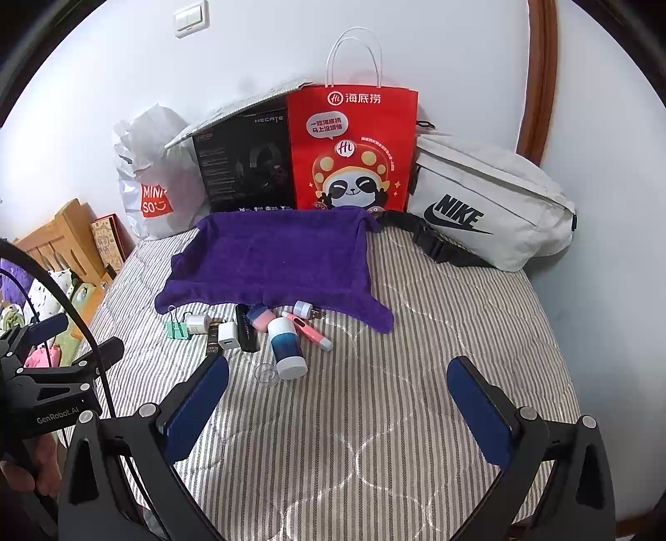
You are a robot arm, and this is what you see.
* **the blue-and-white bottle @ 286,348 depth from viewpoint:** 29.6cm
* **the pink marker @ 306,332 depth from viewpoint:** 33.2cm
* **the point at 166,221 depth from viewpoint:** 47.2cm
* **the point at 486,201 depth from viewpoint:** 37.2cm
